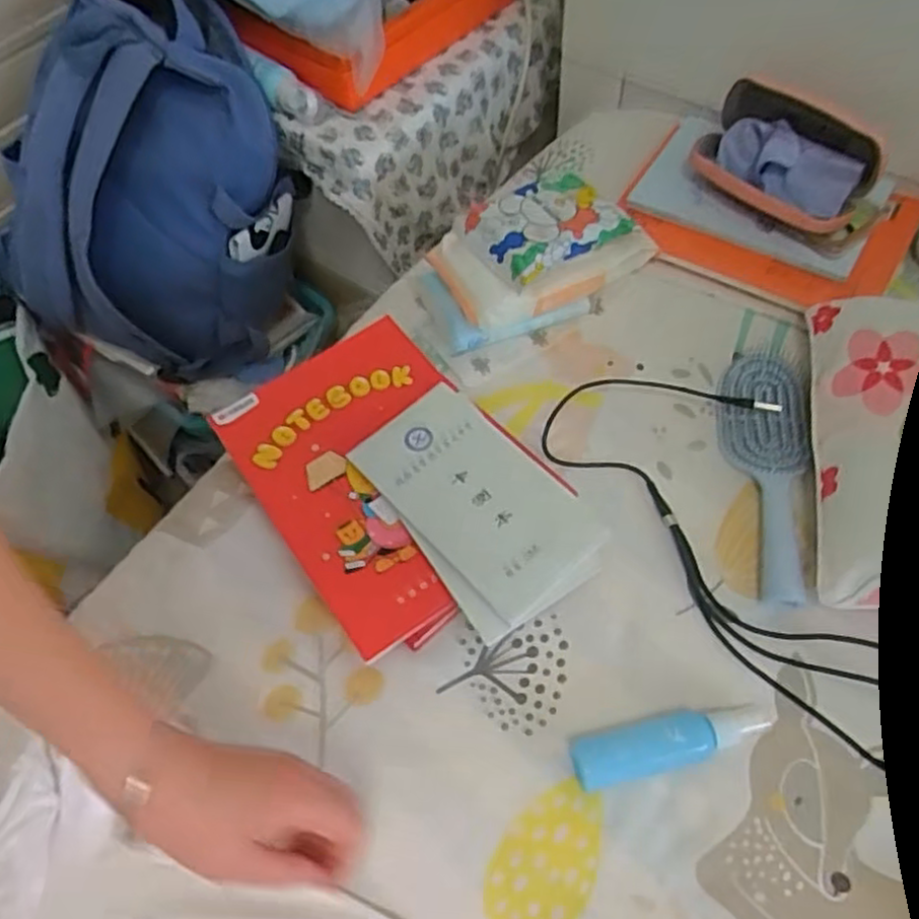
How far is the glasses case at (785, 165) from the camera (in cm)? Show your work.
Edge pixels: (720, 110), (872, 190)
True span across the view ≈ 15.9 cm
Span in pixels = sqrt((872 - 720)^2 + (190 - 110)^2) = 172 px
Focal length ≈ 730 px
Distance from the camera = focal length * true span / span in pixels = 730 * 15.9 / 172 = 67.5 cm
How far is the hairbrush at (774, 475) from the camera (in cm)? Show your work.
Edge pixels: (754, 351), (785, 606)
True span across the view ≈ 20.2 cm
Span in pixels = sqrt((785 - 754)^2 + (606 - 351)^2) = 257 px
Distance from the camera = focal length * true span / span in pixels = 730 * 20.2 / 257 = 57.4 cm
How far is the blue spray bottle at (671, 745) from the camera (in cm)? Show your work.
Edge pixels: (573, 770), (772, 716)
True span across the view ≈ 13.2 cm
Span in pixels = sqrt((772 - 573)^2 + (770 - 716)^2) = 206 px
Distance from the camera = focal length * true span / span in pixels = 730 * 13.2 / 206 = 46.8 cm
